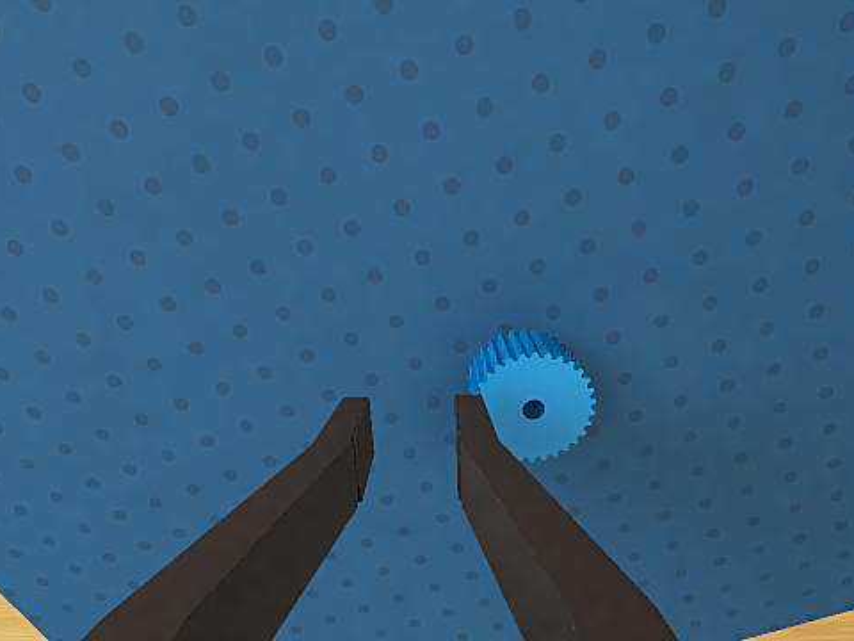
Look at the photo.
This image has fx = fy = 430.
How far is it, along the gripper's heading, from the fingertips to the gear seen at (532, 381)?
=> 1.3 centimetres
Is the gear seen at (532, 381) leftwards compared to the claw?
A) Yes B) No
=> B) No
